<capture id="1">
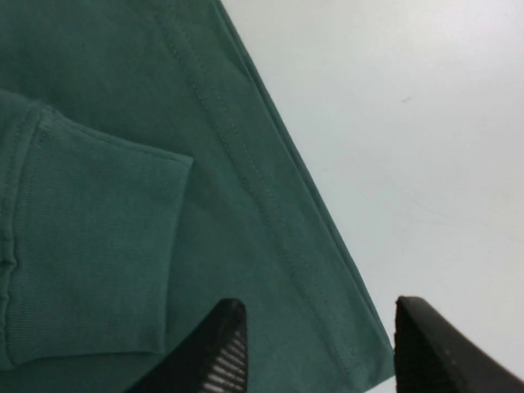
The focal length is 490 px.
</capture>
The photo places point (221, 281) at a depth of 21cm.
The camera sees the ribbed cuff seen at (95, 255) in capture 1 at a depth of 21cm.
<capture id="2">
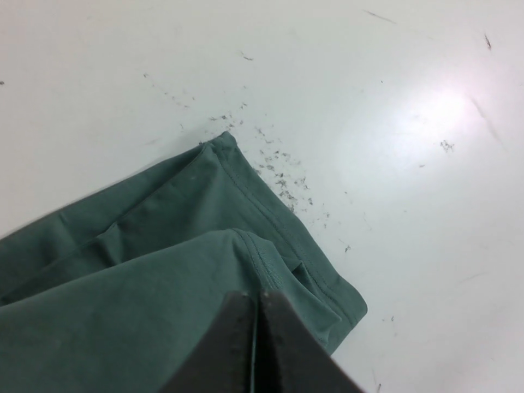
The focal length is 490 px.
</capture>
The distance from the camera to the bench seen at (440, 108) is 54cm.
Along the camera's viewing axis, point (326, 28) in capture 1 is 20cm out.
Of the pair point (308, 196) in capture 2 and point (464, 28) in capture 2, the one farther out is point (464, 28) in capture 2.
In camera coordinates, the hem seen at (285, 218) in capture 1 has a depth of 21cm.
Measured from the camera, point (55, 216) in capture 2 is 37cm away.
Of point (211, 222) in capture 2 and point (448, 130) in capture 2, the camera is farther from point (448, 130) in capture 2.
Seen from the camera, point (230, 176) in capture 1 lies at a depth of 21cm.
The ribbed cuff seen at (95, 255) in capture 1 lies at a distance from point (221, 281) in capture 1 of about 5cm.
